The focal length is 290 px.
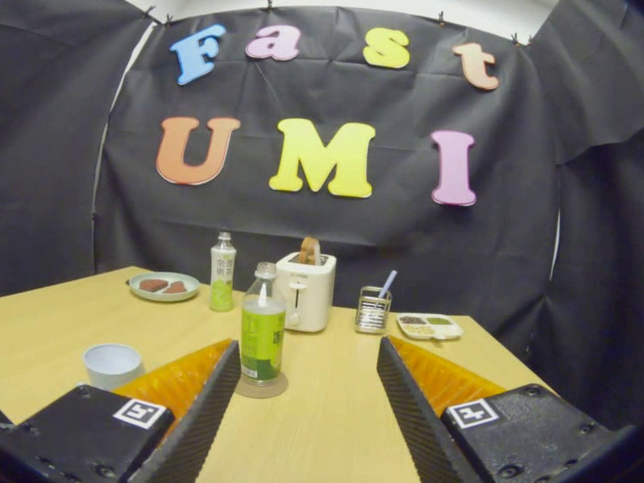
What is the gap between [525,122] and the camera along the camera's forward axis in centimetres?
75.6

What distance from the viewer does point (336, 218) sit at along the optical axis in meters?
0.888

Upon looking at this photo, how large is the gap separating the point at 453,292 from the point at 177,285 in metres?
0.846

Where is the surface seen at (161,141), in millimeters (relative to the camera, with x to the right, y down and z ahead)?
(-620, -437, 913)

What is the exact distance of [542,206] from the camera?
2.494ft

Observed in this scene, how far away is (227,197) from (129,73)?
3.196 feet

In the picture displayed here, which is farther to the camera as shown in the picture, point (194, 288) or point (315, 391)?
point (194, 288)

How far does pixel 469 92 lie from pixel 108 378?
1263mm

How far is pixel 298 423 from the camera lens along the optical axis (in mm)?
302

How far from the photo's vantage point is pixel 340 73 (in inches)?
34.16

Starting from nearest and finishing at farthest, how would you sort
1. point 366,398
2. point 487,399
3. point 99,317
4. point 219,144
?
point 487,399
point 366,398
point 99,317
point 219,144

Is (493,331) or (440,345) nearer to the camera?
(440,345)

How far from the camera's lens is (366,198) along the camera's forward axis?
2.876 feet

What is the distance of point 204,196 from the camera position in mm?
908

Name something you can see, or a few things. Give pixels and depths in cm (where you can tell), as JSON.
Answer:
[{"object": "cup", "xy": [112, 364], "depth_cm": 23.6}, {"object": "table", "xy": [29, 338]}, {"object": "round plate", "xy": [164, 286], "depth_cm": 70.8}, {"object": "cream toaster", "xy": [306, 289], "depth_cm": 58.8}, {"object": "bottle", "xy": [263, 328], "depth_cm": 36.6}, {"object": "shallow divided dish", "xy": [430, 326], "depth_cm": 61.2}]

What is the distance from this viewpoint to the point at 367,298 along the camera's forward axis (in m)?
0.625

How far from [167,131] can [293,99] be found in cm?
50.7

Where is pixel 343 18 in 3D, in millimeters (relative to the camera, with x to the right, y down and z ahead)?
(105, -1094, 847)
